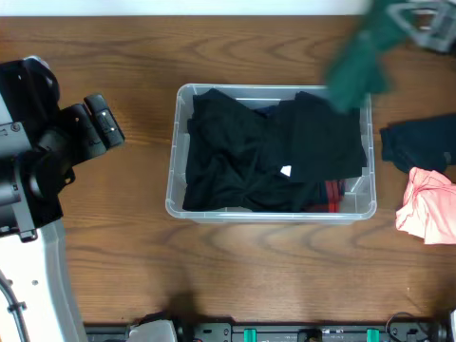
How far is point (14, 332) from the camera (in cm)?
34.4
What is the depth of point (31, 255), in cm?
34.1
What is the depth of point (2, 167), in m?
0.339
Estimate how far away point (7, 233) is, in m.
0.337
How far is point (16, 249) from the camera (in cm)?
33.9
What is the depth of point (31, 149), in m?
0.361
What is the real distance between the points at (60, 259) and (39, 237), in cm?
3.9
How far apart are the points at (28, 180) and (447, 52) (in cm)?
53.2
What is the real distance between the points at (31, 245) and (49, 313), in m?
0.058
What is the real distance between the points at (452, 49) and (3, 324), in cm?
59.2
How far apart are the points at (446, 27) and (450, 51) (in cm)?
3.6
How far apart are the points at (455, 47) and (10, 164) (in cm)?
53.6
